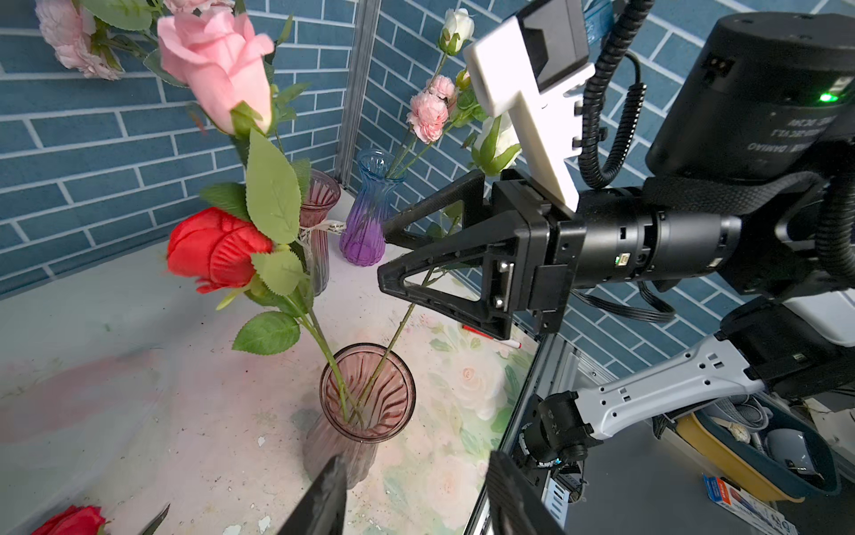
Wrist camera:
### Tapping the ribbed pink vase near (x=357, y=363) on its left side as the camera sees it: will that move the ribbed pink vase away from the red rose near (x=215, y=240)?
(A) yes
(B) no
A

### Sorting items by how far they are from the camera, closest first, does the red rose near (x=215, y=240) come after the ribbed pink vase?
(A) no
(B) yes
A

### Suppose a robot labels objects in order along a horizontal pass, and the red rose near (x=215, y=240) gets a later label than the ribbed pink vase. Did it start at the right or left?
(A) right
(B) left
A

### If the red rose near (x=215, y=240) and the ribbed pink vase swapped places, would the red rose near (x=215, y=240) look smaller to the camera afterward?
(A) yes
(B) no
A

